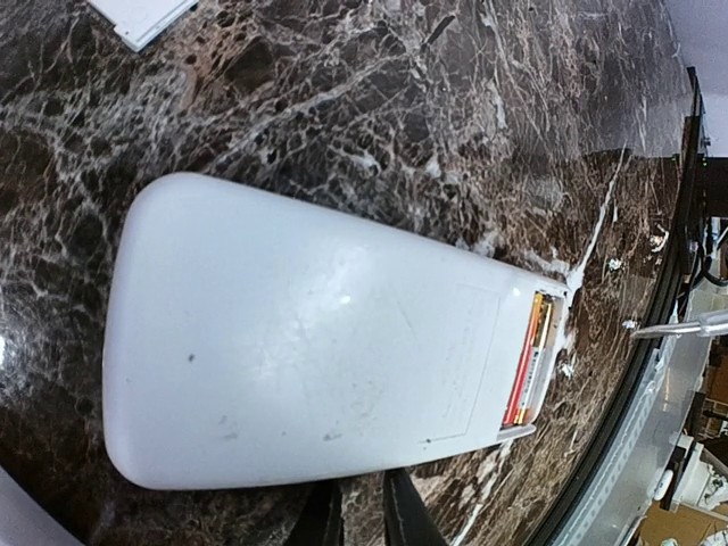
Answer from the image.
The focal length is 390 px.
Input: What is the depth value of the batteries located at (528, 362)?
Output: I'd say 4.3 inches.
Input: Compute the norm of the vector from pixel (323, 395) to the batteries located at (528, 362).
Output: approx 2.9 inches
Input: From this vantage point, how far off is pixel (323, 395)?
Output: Its depth is about 2.7 inches.
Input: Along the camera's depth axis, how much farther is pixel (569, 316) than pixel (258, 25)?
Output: 3.1 inches more distance.
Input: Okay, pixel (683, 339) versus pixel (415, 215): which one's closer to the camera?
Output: The nearer one is pixel (415, 215).
